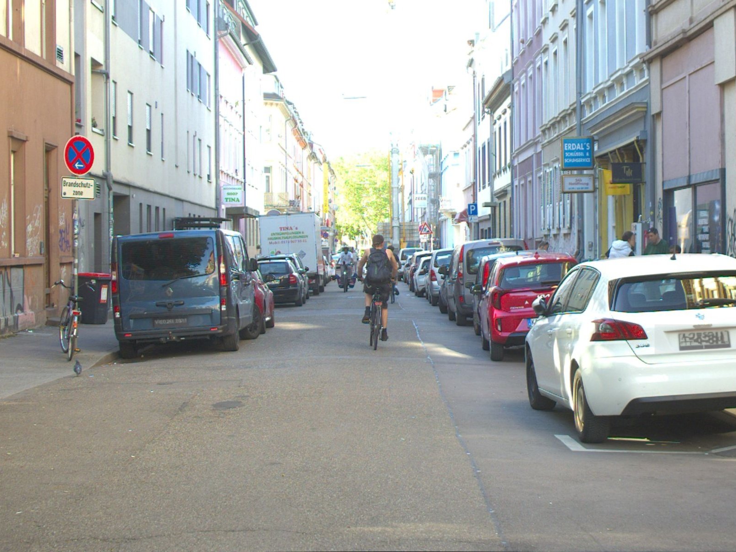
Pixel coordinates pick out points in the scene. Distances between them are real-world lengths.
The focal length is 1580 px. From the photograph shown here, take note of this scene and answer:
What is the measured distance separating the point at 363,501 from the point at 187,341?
17.7 metres

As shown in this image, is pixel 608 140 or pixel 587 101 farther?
pixel 587 101

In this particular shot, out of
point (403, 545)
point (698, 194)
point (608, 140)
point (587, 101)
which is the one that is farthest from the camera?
point (587, 101)

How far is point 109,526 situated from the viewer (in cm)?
874

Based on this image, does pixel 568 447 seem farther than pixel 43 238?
No

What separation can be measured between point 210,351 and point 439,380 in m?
6.60

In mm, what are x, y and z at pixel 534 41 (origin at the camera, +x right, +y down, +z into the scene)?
(6353, -8903, 60126)

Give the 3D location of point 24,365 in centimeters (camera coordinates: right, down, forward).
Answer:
(-463, 121, 2131)

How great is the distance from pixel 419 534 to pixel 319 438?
415 centimetres

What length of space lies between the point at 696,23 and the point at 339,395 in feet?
45.2

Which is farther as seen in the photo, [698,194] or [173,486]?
[698,194]

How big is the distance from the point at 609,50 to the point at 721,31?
13552mm

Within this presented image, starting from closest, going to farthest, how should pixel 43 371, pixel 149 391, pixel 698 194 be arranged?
pixel 149 391 → pixel 43 371 → pixel 698 194

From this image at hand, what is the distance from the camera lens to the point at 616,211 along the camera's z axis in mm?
36605

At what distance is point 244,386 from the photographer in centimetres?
1744

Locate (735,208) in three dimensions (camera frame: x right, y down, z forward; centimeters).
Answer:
(568, -104, 2430)

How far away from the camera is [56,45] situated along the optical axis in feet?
101

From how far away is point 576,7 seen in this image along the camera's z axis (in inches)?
1769

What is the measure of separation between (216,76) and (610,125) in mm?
26739

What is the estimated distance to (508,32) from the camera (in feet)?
233

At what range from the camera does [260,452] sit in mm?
11767

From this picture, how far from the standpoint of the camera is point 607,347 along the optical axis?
12.3 m

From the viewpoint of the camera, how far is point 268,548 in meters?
8.10
